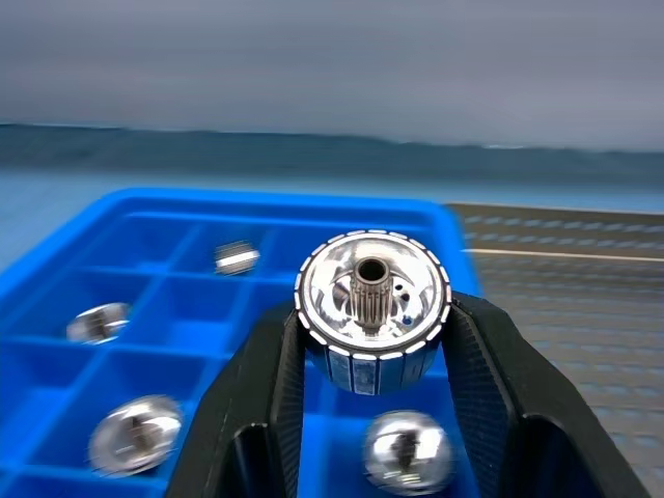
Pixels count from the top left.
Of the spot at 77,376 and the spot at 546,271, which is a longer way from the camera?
the spot at 546,271
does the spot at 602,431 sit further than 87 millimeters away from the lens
nope
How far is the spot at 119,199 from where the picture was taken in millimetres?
262 millimeters
